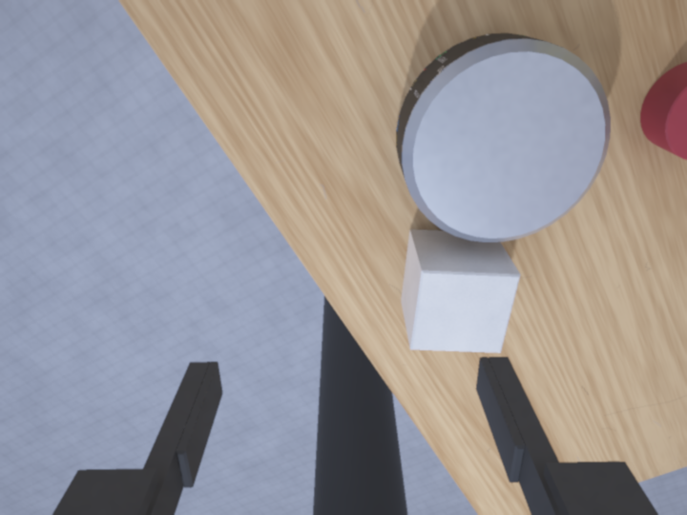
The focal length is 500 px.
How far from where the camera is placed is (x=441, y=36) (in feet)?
0.704

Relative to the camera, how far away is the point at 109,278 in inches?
41.26

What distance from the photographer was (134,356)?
1.148m

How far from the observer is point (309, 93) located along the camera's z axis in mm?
226

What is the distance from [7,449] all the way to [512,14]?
1.551m

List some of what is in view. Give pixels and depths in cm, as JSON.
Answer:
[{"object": "can", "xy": [502, 136], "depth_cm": 20.0}, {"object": "block", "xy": [457, 293], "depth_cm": 22.5}]

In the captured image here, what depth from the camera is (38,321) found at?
110.0 cm

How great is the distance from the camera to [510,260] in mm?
232

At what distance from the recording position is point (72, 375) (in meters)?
1.174

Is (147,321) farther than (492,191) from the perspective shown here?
Yes

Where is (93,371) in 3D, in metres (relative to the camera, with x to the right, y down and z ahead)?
(-0.584, 0.266, 1.169)

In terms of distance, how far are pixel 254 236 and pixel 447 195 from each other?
822mm

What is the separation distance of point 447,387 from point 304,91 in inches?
7.68

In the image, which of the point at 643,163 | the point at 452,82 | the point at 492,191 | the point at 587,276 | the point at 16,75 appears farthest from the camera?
the point at 16,75

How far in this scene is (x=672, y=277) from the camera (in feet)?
0.894

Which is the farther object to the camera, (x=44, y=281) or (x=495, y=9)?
(x=44, y=281)

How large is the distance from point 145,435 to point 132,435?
0.111 ft

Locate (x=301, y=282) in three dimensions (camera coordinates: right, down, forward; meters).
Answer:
(-0.088, 0.053, 1.056)
